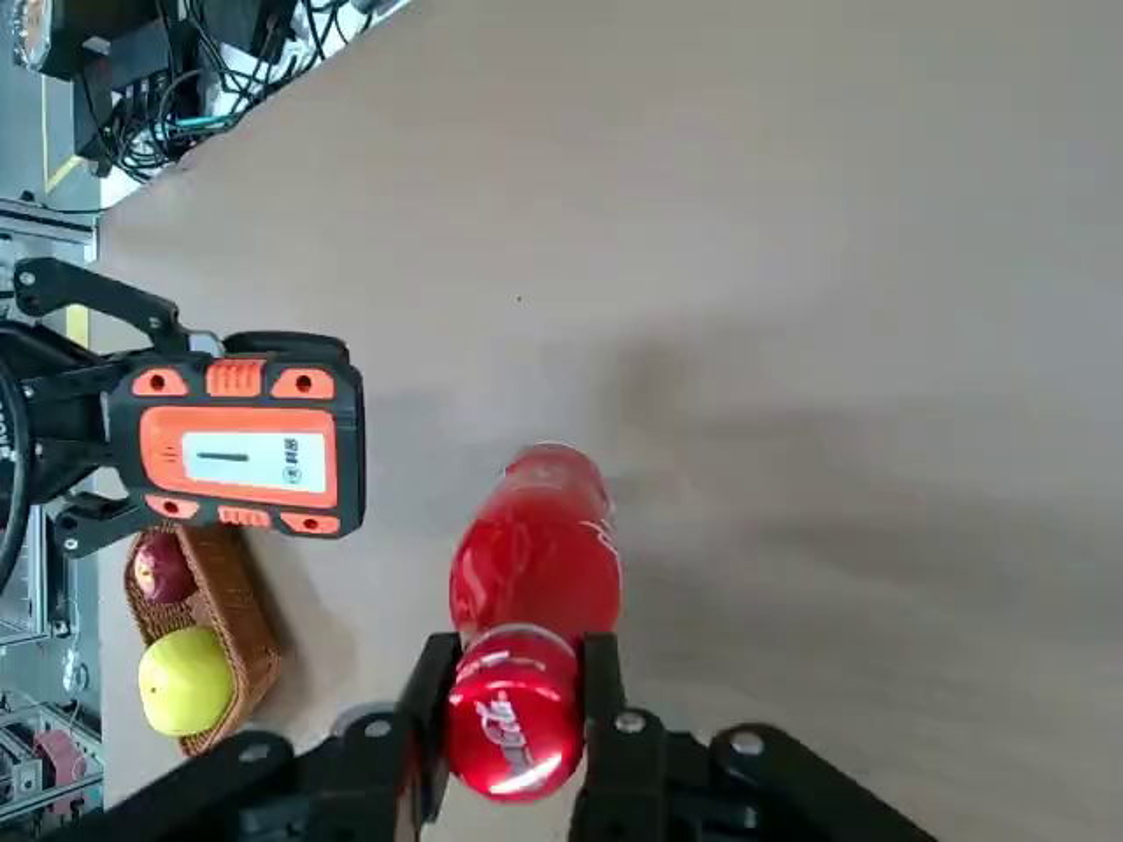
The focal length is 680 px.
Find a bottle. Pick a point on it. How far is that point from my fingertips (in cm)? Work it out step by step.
Where the fingertips would meet: pixel (526, 662), depth ≈ 15.6 cm
Bottle: pixel (536, 562), depth ≈ 17.4 cm
Forward = object depth - fingertip depth = 17.4 - 15.6 = 1.8 cm
Right of the fingertips ≈ 0.1 cm
Down from the fingertips ≈ -1.9 cm
Total distance = sqrt(forward^2 + right^2 + down^2) = sqrt(1.8^2 + 0.1^2 + (-1.9)^2) = 2.6 cm
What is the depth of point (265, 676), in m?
0.700
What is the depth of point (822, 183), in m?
0.387
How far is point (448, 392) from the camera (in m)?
0.574
